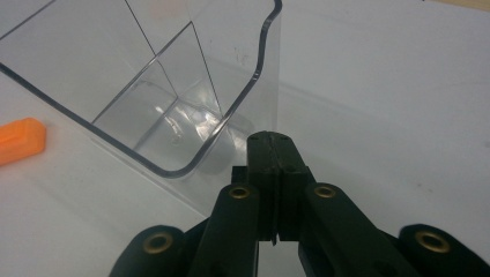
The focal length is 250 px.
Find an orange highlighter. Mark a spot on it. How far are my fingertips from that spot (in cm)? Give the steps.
Where the fingertips would meet: at (264, 152), depth: about 11.2 cm
Orange highlighter: at (22, 134), depth: about 17.0 cm
Forward = object depth - fingertip depth = 17.0 - 11.2 = 5.8 cm
Right of the fingertips: about -16.0 cm
Down from the fingertips: about -0.9 cm
Straight-line distance = sqrt(forward^2 + right^2 + down^2) = sqrt(5.8^2 + (-16.0)^2 + (-0.9)^2) = 17.0 cm
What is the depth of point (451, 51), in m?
0.184
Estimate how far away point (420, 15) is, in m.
0.204
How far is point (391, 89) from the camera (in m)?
0.174
